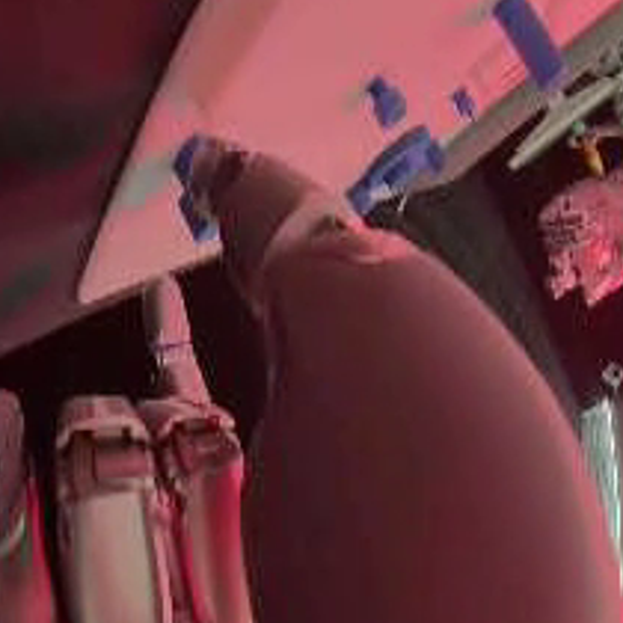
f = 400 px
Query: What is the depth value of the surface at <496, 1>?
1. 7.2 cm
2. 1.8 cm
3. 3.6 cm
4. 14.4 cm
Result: 4
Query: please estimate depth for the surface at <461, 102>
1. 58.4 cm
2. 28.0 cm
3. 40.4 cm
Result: 2
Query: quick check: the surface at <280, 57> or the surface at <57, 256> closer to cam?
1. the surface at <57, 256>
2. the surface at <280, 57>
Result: 2
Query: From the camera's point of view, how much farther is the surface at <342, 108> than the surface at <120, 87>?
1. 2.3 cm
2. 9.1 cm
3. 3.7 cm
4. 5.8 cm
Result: 4
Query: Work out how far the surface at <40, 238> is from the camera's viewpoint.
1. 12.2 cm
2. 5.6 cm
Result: 1
